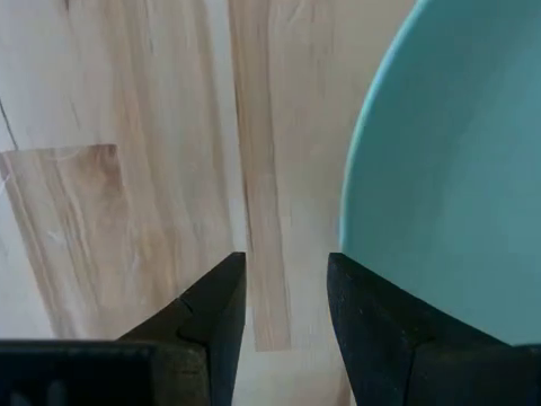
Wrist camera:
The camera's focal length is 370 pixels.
Q: Estimate depth: point x=27, y=275.
A. 14.8 centimeters B. 24.3 centimeters
A: A
Q: Tell me the distance between the camera and point x=255, y=160.
A. 13.7 centimeters B. 28.2 centimeters
A: A
Q: Depth reading at point x=289, y=212?
A. 23.8 centimeters B. 14.5 centimeters C. 8.8 centimeters
A: B
Q: What distance separates point x=42, y=190 from point x=255, y=160?
A. 32.5 centimeters B. 4.1 centimeters C. 16.3 centimeters D. 8.2 centimeters
A: D
Q: Looking at this photo, what's the depth of point x=2, y=183?
A. 128.2 centimeters B. 60.3 centimeters C. 28.4 centimeters D. 13.4 centimeters
A: D
Q: I need the actual distance from point x=289, y=212 to point x=315, y=72, not the on-screen one.
A. 2.6 centimeters B. 5.3 centimeters C. 10.5 centimeters
A: B
Q: So is point x=42, y=190 further from the camera than 6 centimeters, would you say?
A. Yes B. No
A: A
Q: Could you estimate how far point x=315, y=72 is from the camera?
A. 26.4 centimeters B. 54.9 centimeters C. 12.7 centimeters
A: C
